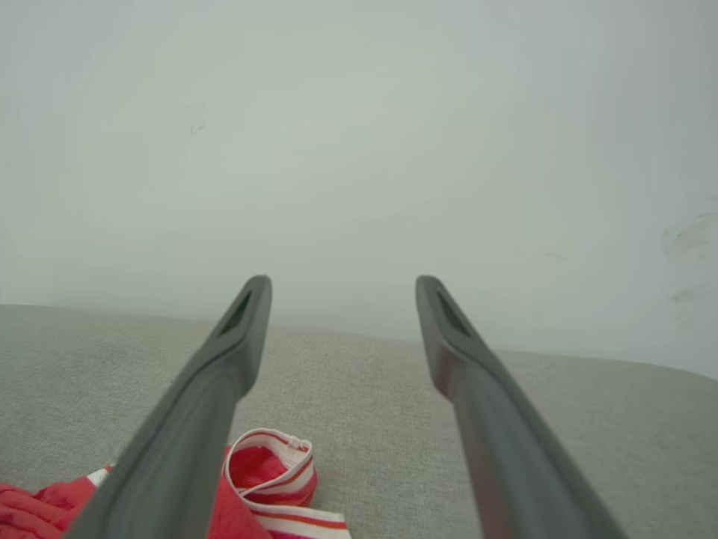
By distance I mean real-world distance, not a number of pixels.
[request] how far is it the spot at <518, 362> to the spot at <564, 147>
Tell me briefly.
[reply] Best guess: 11.8 inches.
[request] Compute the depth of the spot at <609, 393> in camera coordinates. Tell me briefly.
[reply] The spot at <609, 393> sits about 14.5 inches away.
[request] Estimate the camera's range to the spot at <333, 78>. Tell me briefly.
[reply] The depth is 20.0 inches.
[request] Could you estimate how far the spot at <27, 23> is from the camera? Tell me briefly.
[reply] About 20.7 inches from the camera.
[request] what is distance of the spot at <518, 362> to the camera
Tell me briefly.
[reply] It's 16.6 inches away.
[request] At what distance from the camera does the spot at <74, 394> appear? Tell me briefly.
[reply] Close to 12.7 inches.
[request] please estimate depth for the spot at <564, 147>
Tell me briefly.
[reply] Looks like 19.9 inches.
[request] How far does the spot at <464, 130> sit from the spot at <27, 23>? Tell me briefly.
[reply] I get 27.9 inches.
